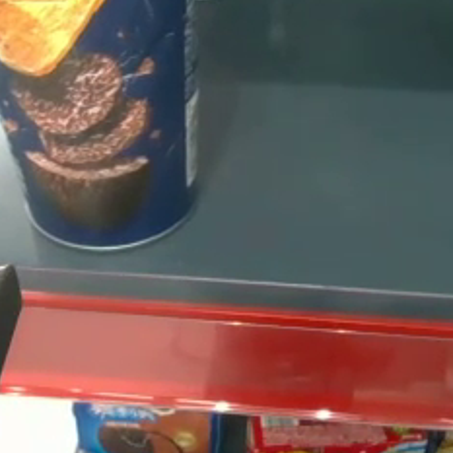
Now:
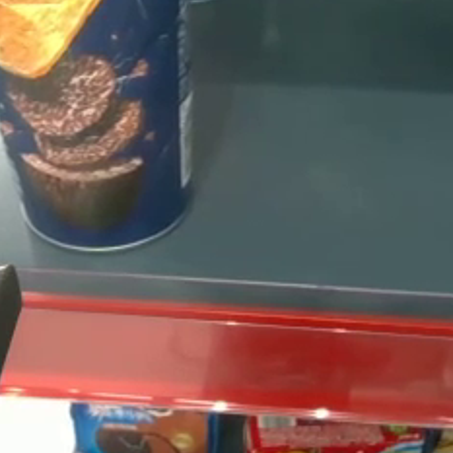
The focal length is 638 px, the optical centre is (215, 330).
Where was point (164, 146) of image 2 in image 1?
[170, 145]
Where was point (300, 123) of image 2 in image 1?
[305, 122]
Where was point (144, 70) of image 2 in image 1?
[150, 69]
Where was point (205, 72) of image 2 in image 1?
[211, 71]
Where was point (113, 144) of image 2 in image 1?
[119, 143]
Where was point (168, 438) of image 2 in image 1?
[170, 437]
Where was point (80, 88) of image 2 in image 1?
[86, 86]
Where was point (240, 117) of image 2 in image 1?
[245, 116]
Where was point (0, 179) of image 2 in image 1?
[5, 177]
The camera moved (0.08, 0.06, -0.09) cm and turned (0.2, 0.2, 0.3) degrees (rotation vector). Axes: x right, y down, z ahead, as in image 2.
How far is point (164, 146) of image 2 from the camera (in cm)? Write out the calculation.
Same point in image 1: (170, 145)
Lens distortion: small
With the camera's turn undone = (170, 145) rotated by (-0.2, -0.2, -0.3) degrees = (167, 148)
Parallax in x = 167 - 164 = 3 px, too small to triangulate
Depth by eye ~ 20.6 cm
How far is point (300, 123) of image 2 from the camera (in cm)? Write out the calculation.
Same point in image 1: (305, 122)
Lens distortion: small
With the camera's turn undone = (305, 122) rotated by (-0.2, -0.2, -0.3) degrees = (302, 124)
Parallax in x = 302 - 300 = 2 px, too small to triangulate
Depth by eye ~ 27.4 cm
